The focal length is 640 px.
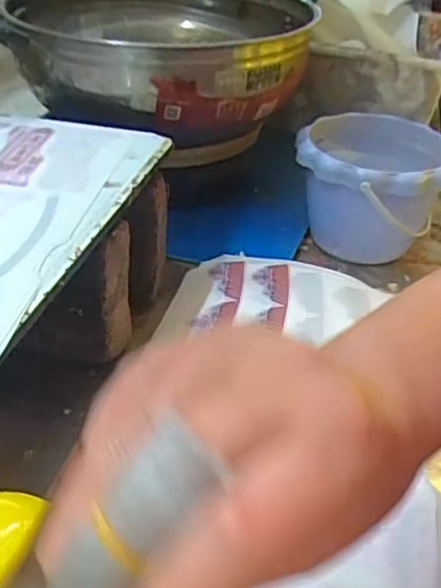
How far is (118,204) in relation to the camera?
0.467m

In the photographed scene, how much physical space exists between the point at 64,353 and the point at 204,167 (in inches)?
11.73

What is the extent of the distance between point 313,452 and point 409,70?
77.8cm

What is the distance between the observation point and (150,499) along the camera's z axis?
15.5 cm

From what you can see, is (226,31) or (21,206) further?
(226,31)

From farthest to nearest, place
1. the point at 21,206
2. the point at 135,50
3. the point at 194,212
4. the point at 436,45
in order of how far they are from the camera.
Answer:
the point at 436,45 > the point at 194,212 > the point at 135,50 > the point at 21,206

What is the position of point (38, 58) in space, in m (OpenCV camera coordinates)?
(-0.166, -0.215, 0.585)

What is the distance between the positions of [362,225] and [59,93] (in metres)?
0.325

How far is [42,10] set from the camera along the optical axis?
2.828 feet

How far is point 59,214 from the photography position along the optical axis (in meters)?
0.445

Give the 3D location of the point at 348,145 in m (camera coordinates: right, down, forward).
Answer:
(0.145, -0.167, 0.727)

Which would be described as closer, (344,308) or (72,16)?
(344,308)

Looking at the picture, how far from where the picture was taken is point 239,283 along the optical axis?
2.038 feet

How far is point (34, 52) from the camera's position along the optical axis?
1.900 feet

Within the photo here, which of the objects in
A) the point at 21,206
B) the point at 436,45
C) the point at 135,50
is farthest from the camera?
the point at 436,45

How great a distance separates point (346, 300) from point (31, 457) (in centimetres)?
32.3

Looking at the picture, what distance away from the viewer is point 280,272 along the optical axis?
2.086 ft

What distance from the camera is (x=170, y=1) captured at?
0.902m

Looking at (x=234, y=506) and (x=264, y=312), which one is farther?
(x=264, y=312)

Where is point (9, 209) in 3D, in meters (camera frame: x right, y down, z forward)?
(-0.148, -0.059, 0.446)

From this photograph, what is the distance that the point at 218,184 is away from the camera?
0.756 metres

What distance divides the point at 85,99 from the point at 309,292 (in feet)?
0.927

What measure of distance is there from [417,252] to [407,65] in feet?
0.907
